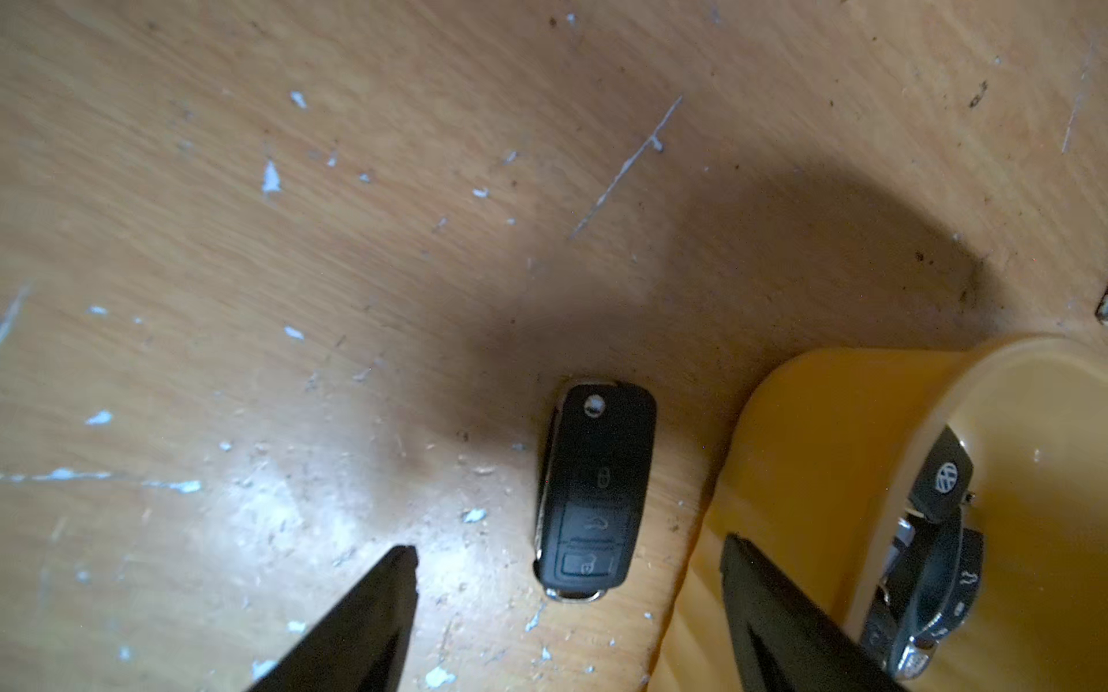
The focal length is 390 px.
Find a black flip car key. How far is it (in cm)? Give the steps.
Pixel: (602, 426)
Opposite edges: (543, 485), (645, 498)
Apparent size = √((645 − 543)² + (498 − 485)²) = 103 px
Real size ≈ 3.2 cm
Depth = focal length × real size / apparent size = 390 × 3.2 / 103 = 12.1 cm
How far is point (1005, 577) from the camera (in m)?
0.174
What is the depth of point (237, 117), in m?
0.099
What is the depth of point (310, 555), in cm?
11.3
